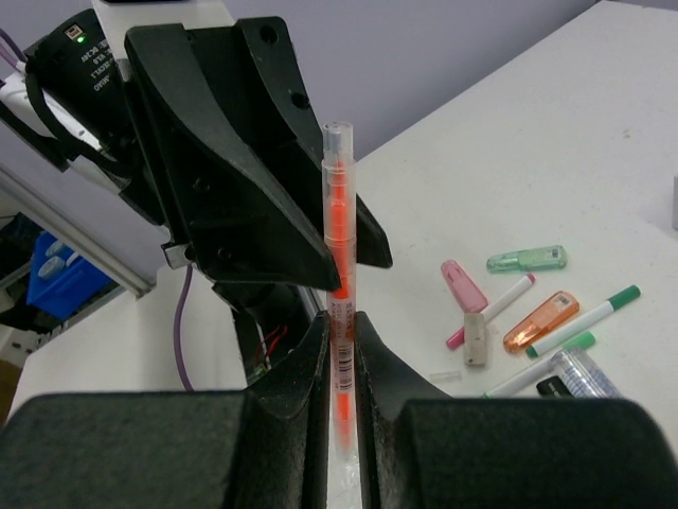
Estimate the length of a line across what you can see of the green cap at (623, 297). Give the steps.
Actual size ≈ 2.9 cm
Edges: (612, 304), (638, 289)
Apparent size = √((638 − 612)² + (304 − 289)²) = 30 px
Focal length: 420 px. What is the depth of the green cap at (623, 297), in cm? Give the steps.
Depth = focal length × actual size / apparent size = 420 × 2.9 / 30 = 40.6 cm
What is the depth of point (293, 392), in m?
0.079
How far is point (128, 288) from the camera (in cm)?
79.0
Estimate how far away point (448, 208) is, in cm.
59.2
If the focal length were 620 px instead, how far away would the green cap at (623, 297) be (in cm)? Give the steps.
Depth = focal length × actual size / apparent size = 620 × 2.9 / 30 = 59.9 cm
